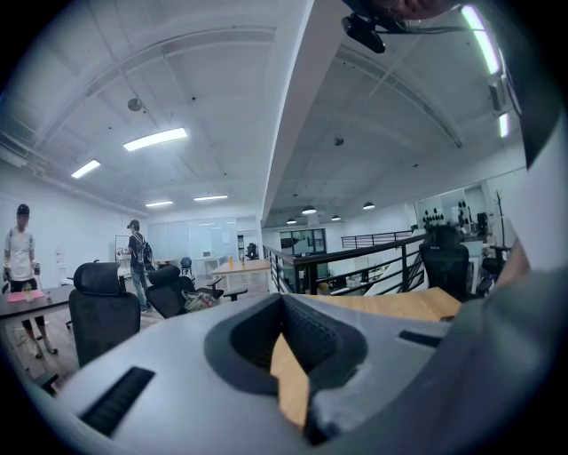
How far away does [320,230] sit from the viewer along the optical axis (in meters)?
6.291

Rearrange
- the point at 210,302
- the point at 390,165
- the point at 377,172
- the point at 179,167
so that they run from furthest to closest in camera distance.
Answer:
the point at 377,172
the point at 390,165
the point at 179,167
the point at 210,302

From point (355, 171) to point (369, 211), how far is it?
2.195 m

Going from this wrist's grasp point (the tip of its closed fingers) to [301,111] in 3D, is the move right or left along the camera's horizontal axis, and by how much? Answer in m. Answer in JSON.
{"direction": "right", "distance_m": 0.140}

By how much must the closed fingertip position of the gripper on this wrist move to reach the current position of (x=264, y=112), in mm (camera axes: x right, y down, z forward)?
(-365, -2280, 2018)

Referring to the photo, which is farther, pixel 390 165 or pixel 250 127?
pixel 390 165

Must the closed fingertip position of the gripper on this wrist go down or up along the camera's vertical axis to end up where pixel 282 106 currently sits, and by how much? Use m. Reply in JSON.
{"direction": "up", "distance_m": 0.994}

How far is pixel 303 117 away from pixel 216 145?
2.846m

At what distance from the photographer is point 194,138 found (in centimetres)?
240.4

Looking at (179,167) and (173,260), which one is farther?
(173,260)

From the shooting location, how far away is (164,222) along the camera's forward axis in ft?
14.506

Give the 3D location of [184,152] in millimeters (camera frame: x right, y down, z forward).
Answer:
(-2525, -1923, 2738)

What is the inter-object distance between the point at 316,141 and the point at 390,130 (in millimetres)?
1963

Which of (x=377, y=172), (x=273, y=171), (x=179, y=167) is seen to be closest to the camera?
(x=273, y=171)

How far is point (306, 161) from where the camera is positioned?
3.844m

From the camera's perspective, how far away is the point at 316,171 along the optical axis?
4.493 meters

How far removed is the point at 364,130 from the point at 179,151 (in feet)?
15.046

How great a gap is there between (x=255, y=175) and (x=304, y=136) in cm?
240.8

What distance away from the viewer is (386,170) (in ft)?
14.022

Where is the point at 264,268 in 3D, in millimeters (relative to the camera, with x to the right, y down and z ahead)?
(-300, 679, 2118)

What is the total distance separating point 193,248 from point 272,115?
199.17 inches

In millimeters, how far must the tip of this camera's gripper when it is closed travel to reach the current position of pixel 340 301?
860

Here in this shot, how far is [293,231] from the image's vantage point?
5974 mm

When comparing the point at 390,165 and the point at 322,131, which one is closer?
the point at 322,131

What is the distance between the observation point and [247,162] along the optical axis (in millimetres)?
3783

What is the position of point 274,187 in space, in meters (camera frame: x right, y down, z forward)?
(-0.145, -0.728, 2.433)

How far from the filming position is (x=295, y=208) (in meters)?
6.194
